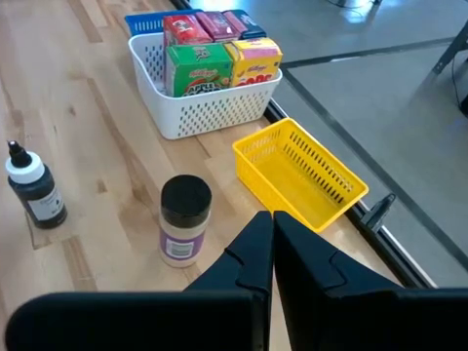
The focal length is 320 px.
[request] Is the width of the jar at (186,193) above 8 centimetres?
A) No B) Yes
[reply] A)
[request] Distance of the yellow bin at (303,184) from the lens?
A) 23.7 centimetres B) 45.5 centimetres
[reply] B)
[request] Range to the black-capped bottle at (30,178)?
A) 28.0 centimetres B) 18.7 centimetres
[reply] A)
[request] Give me the range from the camera to the jar at (186,193).
A) 14.5 centimetres B) 28.1 centimetres
[reply] B)
